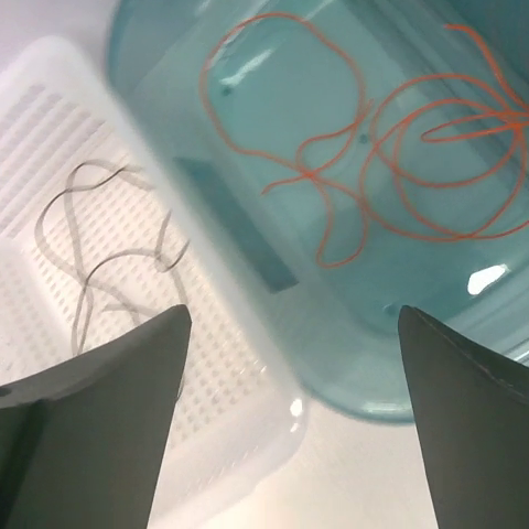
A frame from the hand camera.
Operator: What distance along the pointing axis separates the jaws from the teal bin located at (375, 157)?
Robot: About 204 millimeters.
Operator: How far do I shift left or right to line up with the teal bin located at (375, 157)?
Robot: Right: 66 millimeters.
